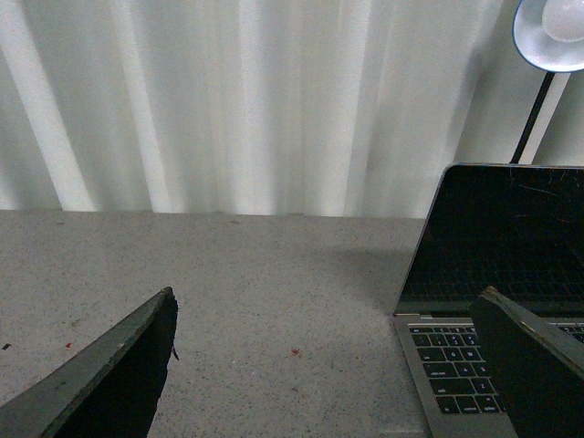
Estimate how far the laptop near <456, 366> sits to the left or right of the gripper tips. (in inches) About 6.4 inches right.
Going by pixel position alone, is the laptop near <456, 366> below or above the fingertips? The laptop near <456, 366> appears below the fingertips in the photo.
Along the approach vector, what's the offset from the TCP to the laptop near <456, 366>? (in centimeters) I'd say 17.4 centimeters.
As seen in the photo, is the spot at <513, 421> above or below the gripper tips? The spot at <513, 421> appears below the gripper tips in the photo.
